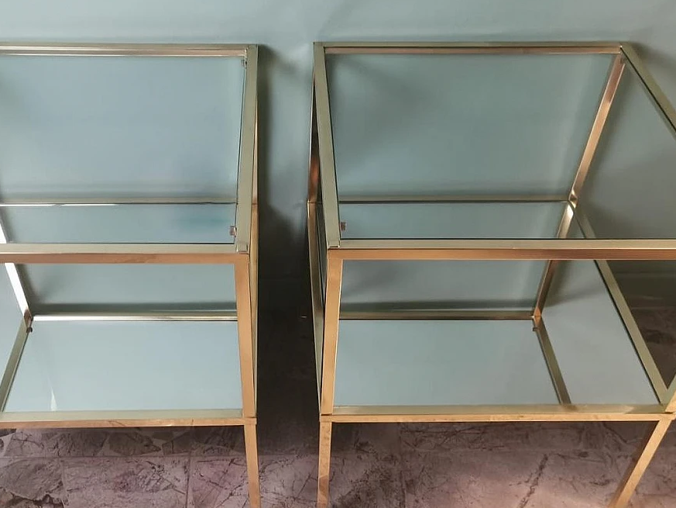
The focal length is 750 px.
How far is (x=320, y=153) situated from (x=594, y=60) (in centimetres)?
50

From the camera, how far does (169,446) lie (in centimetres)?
133

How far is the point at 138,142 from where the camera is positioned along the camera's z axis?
1235mm

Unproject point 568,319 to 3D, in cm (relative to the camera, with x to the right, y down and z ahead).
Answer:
(40, 11, 134)

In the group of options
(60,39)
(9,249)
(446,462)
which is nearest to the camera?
(9,249)

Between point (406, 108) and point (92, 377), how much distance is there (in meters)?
0.68

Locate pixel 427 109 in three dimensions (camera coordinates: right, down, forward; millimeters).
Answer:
(146, -236, 1251)

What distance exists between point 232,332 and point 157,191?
27 centimetres

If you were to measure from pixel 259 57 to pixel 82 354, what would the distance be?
58cm

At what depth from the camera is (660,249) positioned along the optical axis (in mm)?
927

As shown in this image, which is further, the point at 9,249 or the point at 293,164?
the point at 293,164

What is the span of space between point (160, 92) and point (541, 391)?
0.78 meters

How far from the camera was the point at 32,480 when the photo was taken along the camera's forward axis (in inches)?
49.9

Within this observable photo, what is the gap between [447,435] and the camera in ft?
4.58

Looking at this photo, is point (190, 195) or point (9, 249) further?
point (190, 195)

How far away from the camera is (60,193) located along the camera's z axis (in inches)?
48.9

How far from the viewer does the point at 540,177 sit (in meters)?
1.32

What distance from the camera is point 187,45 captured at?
3.80 feet

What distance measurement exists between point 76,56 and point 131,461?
0.70 metres

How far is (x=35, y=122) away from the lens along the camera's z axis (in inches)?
47.2

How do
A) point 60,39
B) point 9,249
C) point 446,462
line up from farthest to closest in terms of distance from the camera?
1. point 446,462
2. point 60,39
3. point 9,249

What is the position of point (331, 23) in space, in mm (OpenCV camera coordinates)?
(-10, -352, 1159)
